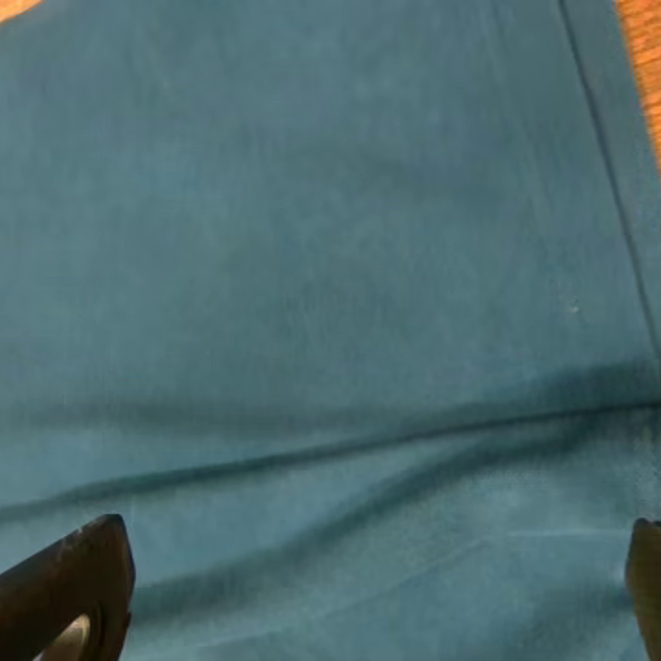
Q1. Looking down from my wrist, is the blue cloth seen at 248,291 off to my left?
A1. Yes.

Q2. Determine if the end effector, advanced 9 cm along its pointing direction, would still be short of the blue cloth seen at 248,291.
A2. Yes.

